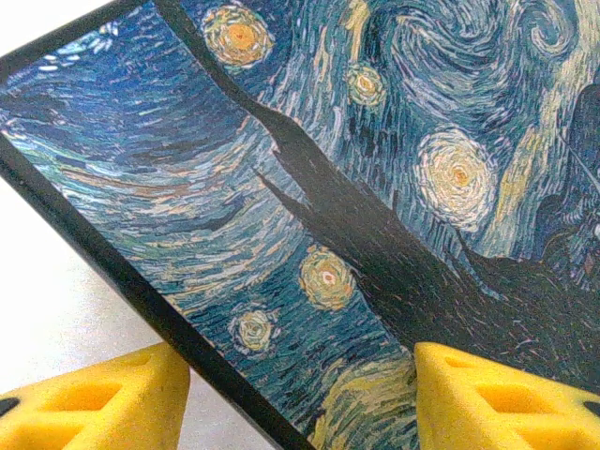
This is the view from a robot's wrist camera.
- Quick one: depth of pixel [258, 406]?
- approx. 8.1 cm
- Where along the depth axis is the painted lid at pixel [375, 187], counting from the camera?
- approx. 9.5 cm
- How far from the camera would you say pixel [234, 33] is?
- approx. 8.6 cm
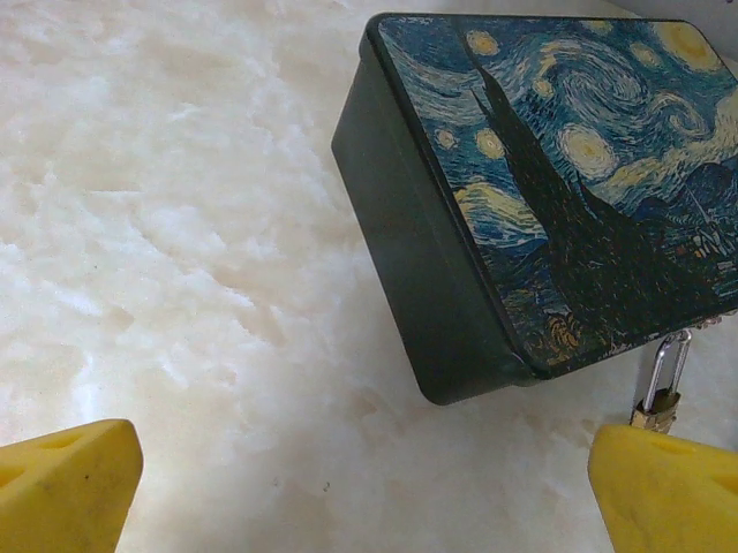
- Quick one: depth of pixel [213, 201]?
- approx. 24.3 cm
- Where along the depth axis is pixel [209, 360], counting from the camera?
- approx. 21.1 cm
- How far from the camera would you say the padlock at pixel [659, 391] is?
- approx. 25.3 cm
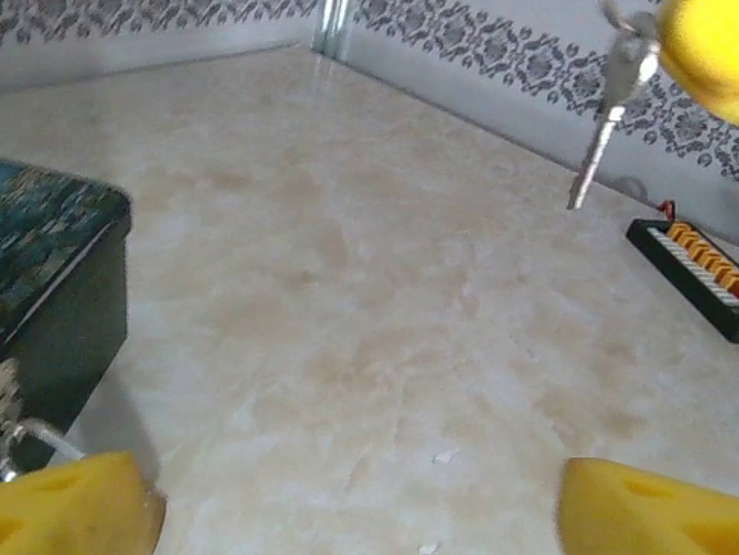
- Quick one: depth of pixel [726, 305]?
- approx. 45.8 cm
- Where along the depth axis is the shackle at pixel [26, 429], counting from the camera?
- approx. 20.4 cm
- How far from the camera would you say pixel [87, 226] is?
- approx. 25.0 cm
